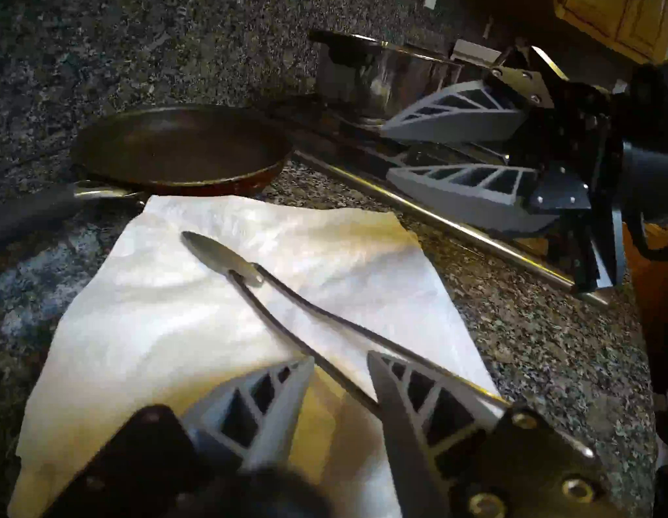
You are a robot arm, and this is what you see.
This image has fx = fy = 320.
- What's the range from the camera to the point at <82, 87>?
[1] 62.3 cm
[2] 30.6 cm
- 2
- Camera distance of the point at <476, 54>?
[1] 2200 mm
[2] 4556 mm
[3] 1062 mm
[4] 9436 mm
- 3
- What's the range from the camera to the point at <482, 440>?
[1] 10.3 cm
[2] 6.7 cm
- 2
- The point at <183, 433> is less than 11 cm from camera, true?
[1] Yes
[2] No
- 1
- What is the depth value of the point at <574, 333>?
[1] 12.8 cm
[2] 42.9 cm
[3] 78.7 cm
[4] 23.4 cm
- 4
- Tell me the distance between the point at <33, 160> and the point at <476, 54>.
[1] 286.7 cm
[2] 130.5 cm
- 2
